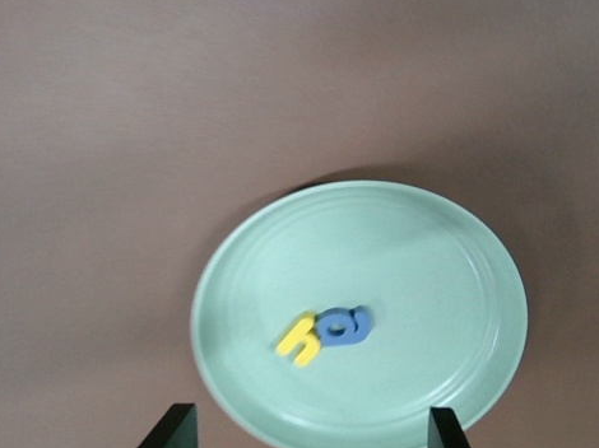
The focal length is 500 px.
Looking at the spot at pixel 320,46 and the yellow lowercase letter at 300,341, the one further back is the yellow lowercase letter at 300,341.
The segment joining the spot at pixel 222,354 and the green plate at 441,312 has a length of 141 mm.
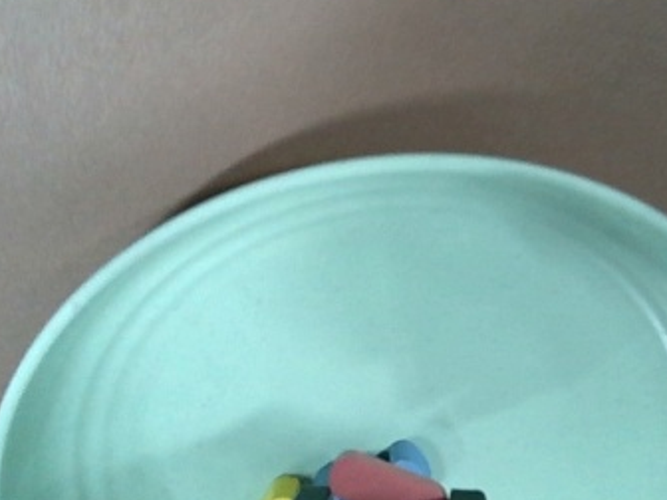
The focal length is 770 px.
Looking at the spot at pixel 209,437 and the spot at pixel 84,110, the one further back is the spot at pixel 209,437.
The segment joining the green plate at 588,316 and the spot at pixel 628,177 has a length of 36 mm.
